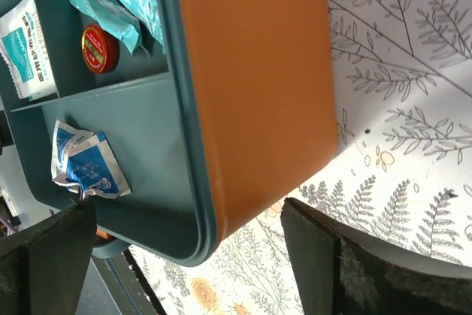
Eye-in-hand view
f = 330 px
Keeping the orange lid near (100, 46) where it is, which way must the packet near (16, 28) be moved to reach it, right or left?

Right

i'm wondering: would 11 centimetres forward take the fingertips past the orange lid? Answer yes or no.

Yes

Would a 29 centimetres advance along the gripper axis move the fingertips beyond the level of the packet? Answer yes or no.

Yes

